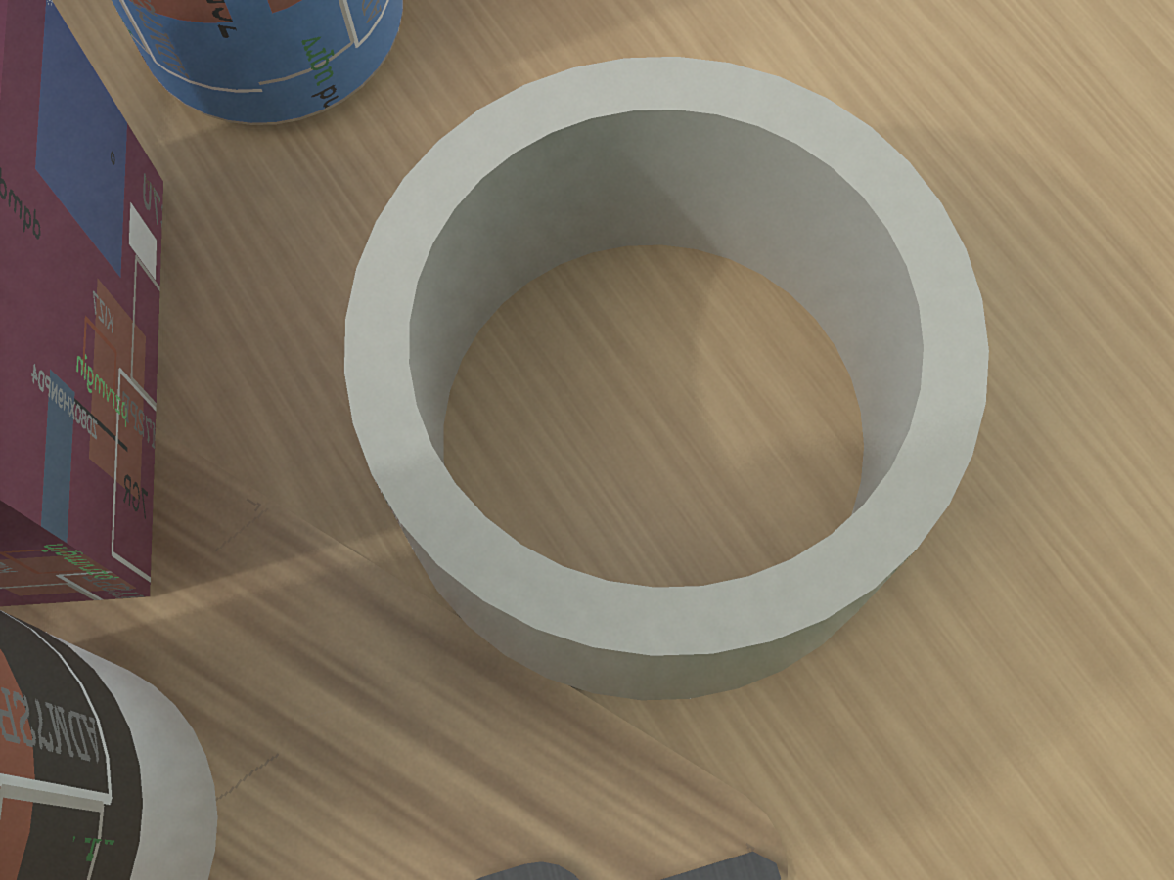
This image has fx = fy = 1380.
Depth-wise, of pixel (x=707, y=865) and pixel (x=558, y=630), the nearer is pixel (x=558, y=630).
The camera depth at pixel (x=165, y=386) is 10 inches.
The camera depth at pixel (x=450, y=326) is 9 inches.
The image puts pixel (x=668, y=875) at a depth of 9 inches.
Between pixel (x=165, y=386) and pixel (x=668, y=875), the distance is 5 inches.
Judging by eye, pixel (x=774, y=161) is 9 inches from the camera.
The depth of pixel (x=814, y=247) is 9 inches.
